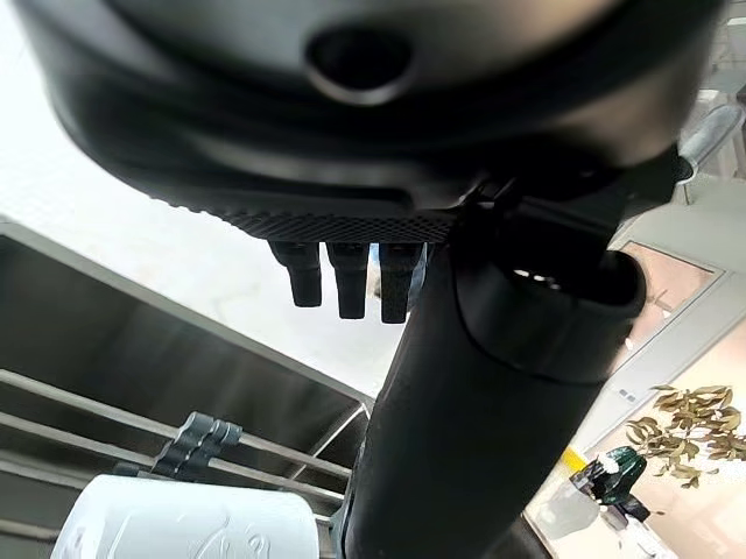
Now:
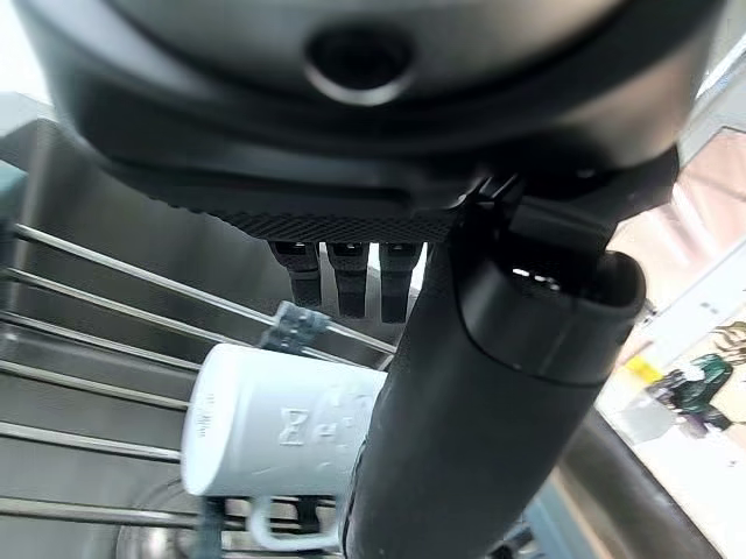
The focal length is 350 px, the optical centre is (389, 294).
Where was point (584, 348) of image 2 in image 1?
on the gripper
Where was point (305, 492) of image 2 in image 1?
out of view
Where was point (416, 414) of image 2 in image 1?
on the gripper
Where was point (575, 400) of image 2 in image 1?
on the gripper
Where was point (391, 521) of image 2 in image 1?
on the gripper
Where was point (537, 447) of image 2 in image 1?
on the gripper
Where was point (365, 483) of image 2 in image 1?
on the gripper
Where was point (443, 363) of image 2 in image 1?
on the gripper
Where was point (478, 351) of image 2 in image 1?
on the gripper
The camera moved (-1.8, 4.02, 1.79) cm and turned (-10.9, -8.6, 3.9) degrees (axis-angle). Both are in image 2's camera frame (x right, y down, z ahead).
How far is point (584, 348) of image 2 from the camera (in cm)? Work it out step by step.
Same point in image 1: it moves with the camera, so can't triangulate
Depth ≈ 5.7 cm
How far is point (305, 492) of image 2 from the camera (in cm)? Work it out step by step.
Same point in image 1: out of view, so can't triangulate
Depth ≈ 18.3 cm
